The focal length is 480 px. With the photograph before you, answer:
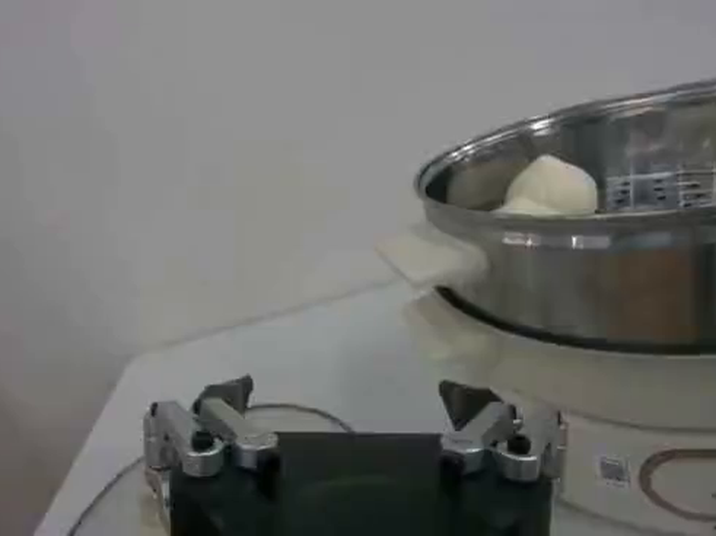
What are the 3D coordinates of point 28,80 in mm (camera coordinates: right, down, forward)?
(-411, -234, 568)

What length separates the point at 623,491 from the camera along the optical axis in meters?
0.29

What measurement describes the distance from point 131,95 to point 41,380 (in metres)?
0.48

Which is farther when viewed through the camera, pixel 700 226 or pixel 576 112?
pixel 576 112

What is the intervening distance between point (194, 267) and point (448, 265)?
503 mm

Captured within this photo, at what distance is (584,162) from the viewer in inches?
17.93

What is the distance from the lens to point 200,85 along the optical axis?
595 millimetres

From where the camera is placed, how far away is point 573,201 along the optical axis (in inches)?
15.59

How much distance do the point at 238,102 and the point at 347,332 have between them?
0.33 m

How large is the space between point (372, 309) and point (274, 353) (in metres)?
0.15

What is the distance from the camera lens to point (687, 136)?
422 millimetres

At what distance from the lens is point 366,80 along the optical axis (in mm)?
619

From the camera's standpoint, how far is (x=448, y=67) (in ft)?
2.05

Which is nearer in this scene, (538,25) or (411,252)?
(411,252)

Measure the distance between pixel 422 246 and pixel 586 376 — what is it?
115mm

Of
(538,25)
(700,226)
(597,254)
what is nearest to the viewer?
(700,226)

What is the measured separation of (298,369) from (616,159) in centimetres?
40.1

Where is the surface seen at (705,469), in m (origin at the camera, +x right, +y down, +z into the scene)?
(0.179, 0.105, 0.261)

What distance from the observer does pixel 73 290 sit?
0.68 m

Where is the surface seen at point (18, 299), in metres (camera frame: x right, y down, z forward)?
(-0.503, 0.046, 0.673)

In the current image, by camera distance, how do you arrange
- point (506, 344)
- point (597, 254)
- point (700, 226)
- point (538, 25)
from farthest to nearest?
point (538, 25), point (506, 344), point (597, 254), point (700, 226)

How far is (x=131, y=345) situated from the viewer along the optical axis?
0.72m

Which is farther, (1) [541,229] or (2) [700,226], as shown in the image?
(1) [541,229]
